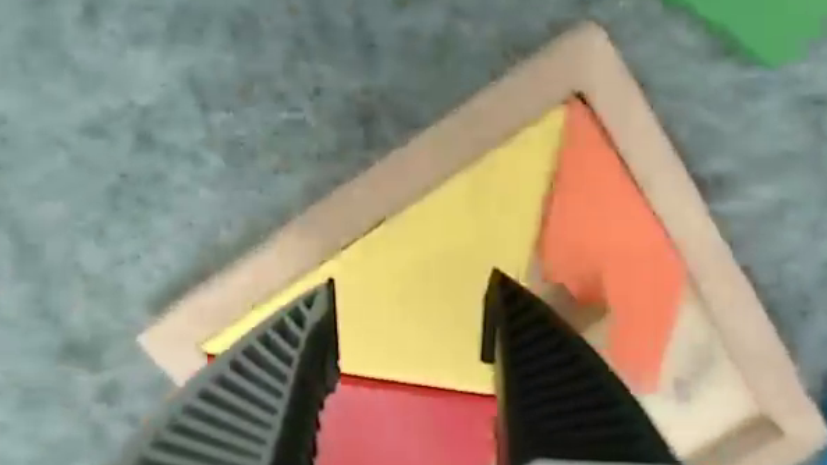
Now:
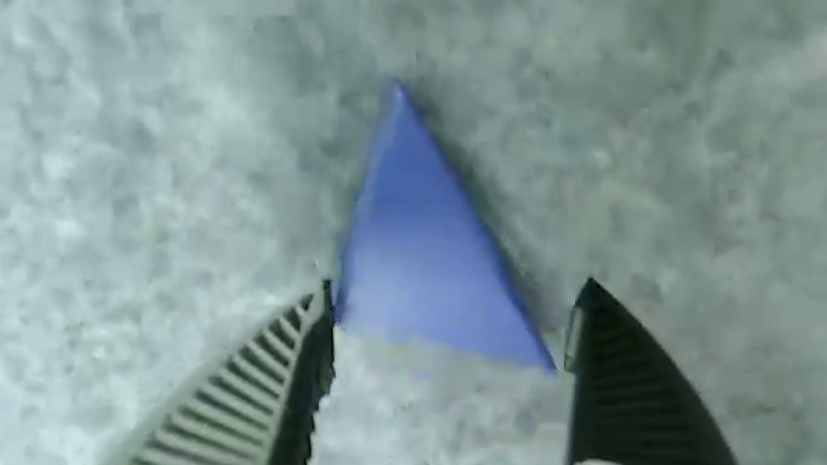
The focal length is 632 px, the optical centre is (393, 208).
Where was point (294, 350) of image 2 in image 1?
on the gripper
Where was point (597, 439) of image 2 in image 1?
on the gripper
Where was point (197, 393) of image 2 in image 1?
on the gripper
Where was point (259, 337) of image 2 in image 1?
on the gripper
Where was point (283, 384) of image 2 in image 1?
on the gripper
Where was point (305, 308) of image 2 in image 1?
on the gripper
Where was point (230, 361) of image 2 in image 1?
on the gripper
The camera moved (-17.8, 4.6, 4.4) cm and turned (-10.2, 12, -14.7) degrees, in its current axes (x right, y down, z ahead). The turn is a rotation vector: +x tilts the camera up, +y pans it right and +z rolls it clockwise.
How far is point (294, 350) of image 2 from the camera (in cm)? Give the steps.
In image 1: it moves with the camera, so can't triangulate
Depth by eye ≈ 10.2 cm
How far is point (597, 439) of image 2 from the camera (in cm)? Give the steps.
In image 1: it moves with the camera, so can't triangulate
Depth by eye ≈ 8.4 cm
